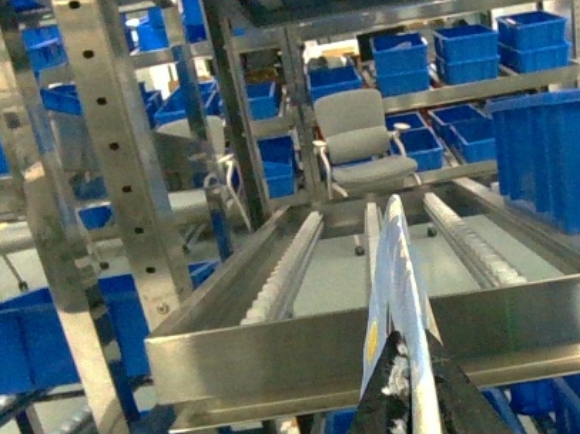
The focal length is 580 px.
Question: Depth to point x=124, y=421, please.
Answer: Approximately 73.0 cm

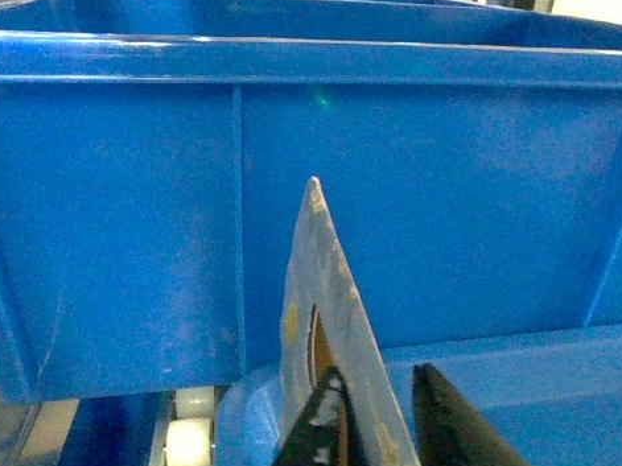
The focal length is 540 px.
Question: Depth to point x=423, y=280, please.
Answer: Approximately 26.4 cm

